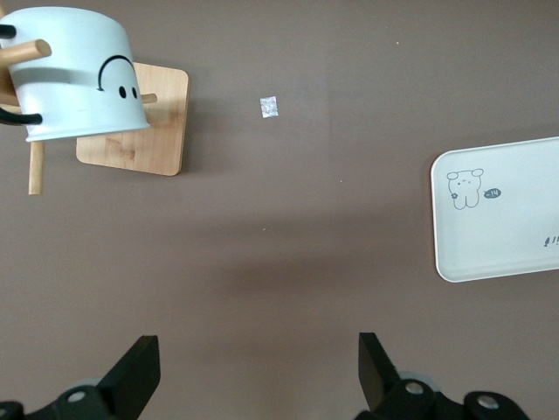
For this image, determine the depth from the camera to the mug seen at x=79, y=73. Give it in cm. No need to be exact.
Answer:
Roughly 24cm.
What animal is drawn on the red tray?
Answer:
The tray is white, with a bear-like drawing.
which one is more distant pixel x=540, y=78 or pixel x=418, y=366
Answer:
I think pixel x=418, y=366.
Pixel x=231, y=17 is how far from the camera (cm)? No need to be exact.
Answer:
Around 50cm.
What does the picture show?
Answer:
A pale cup with a simple face hangs upside down on a wooden rack at the left, with a small shiny square and a white tray on a brownish surface and dark gripper parts at the bottom.
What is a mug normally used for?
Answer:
It is used for drinking beverages such as coffee or tea.
